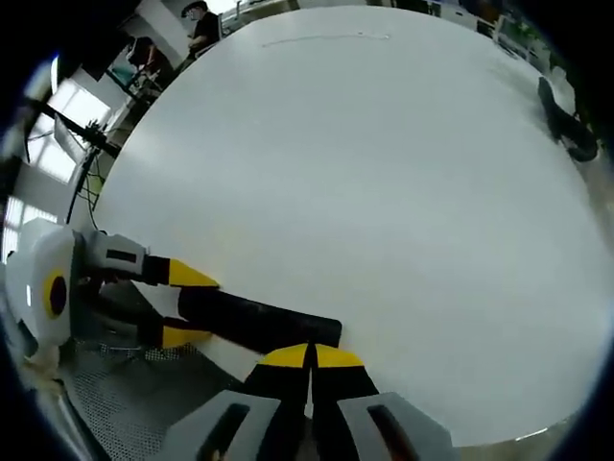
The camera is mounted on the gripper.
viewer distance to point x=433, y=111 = 0.16m
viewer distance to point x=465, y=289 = 0.12m
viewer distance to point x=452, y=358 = 0.11m
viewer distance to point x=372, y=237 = 0.15m
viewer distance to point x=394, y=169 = 0.15m
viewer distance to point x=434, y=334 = 0.12m
